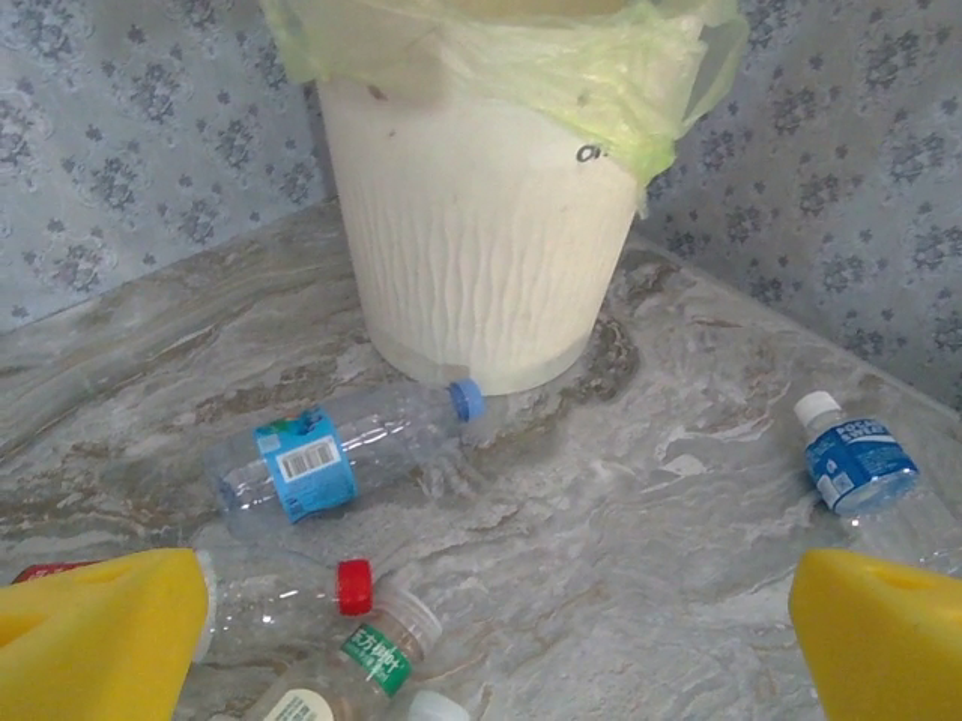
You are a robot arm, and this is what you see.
Prompt: Using the usual image convention with the origin at the top-left corner, which has a smaller row index: the blue-labelled bottle at (x=323, y=458) or the red-capped bottle at (x=287, y=591)?
Response: The blue-labelled bottle.

Prompt: Treating the picture as a map oriented with north at the top, which is further south: the blue-labelled bottle at (x=323, y=458) or the red-capped bottle at (x=287, y=591)?
Response: The red-capped bottle.

Prompt: Which way, left or right, should a helper shove the blue-labelled bottle at (x=323, y=458), as seen by the camera, so the gap between it and the gripper shrinks?
Response: Right.

Prompt: If the blue-labelled bottle at (x=323, y=458) must end up exactly halfway across the photo, which way does it travel, left or right?
Response: Right.

